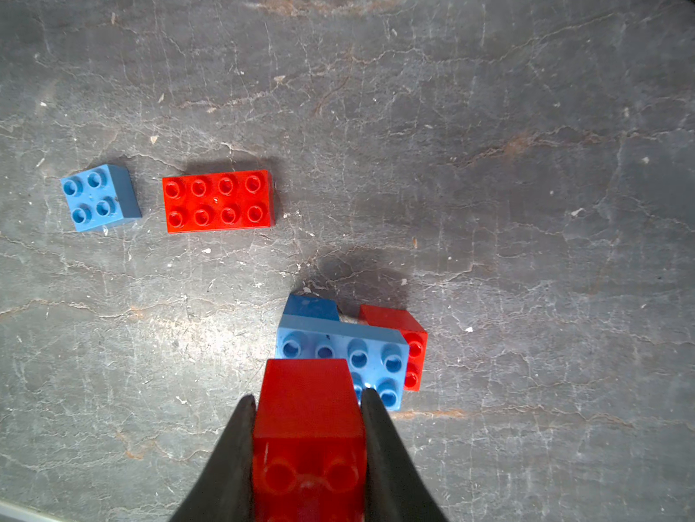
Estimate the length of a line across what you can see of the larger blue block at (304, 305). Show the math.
True span ≈ 3.2 cm
Endpoints: (286, 303), (337, 310)
Span in the image = sqrt((337 - 286)^2 + (310 - 303)^2) = 51 px
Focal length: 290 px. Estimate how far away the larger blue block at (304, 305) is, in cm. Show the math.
Depth = focal length * true span / span in the image = 290 * 3.2 / 51 = 18.2 cm
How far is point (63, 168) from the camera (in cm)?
19.7
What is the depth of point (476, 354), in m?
0.20
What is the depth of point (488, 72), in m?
0.18
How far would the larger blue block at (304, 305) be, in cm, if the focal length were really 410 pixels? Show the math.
Depth = focal length * true span / span in the image = 410 * 3.2 / 51 = 25.7 cm
